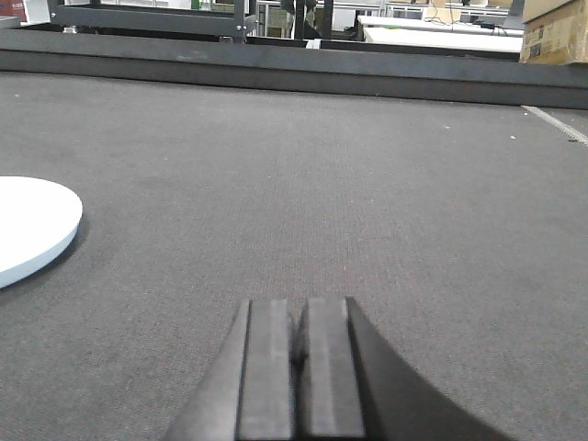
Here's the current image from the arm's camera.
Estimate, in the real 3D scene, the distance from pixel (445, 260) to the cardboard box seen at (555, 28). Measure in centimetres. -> 83.8 centimeters.
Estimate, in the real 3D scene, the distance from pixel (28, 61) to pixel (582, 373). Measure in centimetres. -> 97.5 centimeters.
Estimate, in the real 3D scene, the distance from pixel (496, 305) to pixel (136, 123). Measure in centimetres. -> 54.6 centimeters.
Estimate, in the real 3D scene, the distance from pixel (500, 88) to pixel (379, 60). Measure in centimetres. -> 24.8 centimeters.
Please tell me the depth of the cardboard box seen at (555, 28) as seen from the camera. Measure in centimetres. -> 97.5 centimeters.
